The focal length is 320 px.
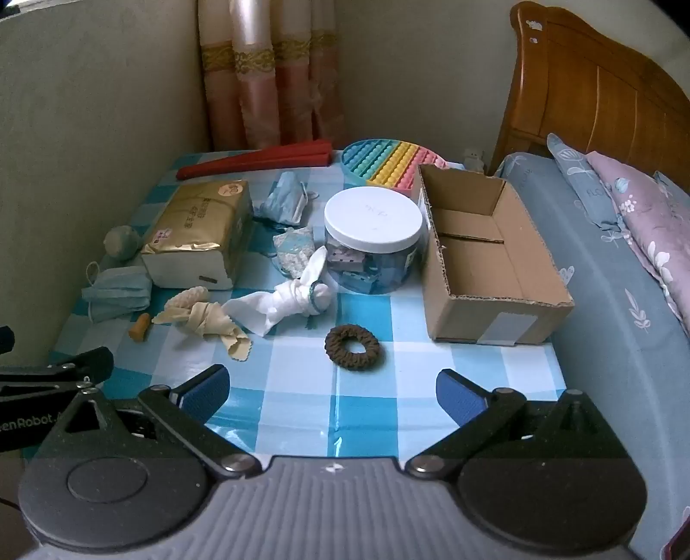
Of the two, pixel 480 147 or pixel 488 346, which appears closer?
pixel 488 346

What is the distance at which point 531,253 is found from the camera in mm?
311

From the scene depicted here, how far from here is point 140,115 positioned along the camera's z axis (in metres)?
0.39

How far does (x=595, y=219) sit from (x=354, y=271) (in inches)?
32.20

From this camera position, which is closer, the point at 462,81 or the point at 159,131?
the point at 159,131

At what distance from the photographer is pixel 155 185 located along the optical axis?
0.48m

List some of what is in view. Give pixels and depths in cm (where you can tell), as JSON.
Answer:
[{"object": "crumpled blue mask", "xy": [284, 200], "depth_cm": 39.0}, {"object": "white-lidded clear jar", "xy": [373, 241]}, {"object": "patterned mask", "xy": [295, 250], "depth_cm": 33.5}, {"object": "bed", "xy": [603, 267], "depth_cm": 54.6}, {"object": "rainbow pop-it toy", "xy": [384, 164], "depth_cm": 49.9}, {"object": "brown hair scrunchie", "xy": [352, 347], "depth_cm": 28.4}]

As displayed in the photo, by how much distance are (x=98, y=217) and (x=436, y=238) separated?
1.389 ft

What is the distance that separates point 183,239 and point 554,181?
1.02 meters

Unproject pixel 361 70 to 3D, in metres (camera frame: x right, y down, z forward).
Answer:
(0.091, -0.804, 0.939)

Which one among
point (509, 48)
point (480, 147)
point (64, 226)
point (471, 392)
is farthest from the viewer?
point (480, 147)

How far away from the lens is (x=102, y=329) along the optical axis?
0.929ft

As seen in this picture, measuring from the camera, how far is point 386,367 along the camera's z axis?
0.27 meters

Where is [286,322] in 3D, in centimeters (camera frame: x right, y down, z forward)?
(-4.6, 2.5, 30.0)

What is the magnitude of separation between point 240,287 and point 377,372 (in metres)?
0.16

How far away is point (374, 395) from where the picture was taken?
0.834 feet

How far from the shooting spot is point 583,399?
0.08 metres

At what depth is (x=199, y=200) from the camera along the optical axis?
0.33m
